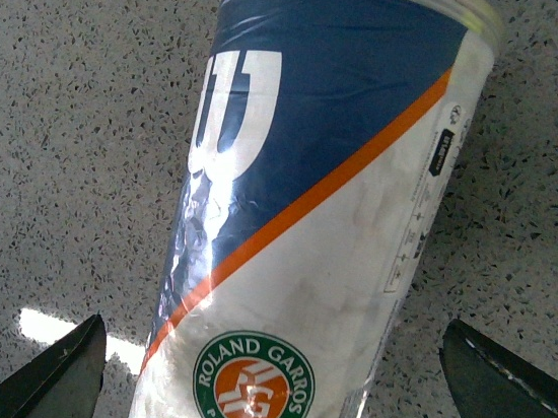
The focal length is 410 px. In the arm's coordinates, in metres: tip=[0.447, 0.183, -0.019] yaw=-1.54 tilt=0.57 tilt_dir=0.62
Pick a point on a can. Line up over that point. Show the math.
Can: pixel (340, 95)
Spot straight below the gripper: (265, 328)
Gap right in the image ~ 0.018 m
Gap up in the image ~ 0.051 m
Image right, in the arm's axes = (cos(yaw), sin(yaw)) = (cos(-1.54), sin(-1.54)) = (0.031, -1.000)
Image up, in the arm's axes = (-sin(yaw), cos(yaw)) = (1.000, 0.031)
Move = gap right * image right + gap up * image up = 0.018 * (0.031, -1.000) + 0.051 * (1.000, 0.031) = (0.052, -0.016) m
New position = tip + move = (0.447, 0.183) + (0.052, -0.016) = (0.499, 0.167) m
Length of the move = sqrt(0.052**2 + (-0.016)**2) = 0.054 m
Lined up before the move (within 0.02 m)? 0.054 >= 0.02, so no
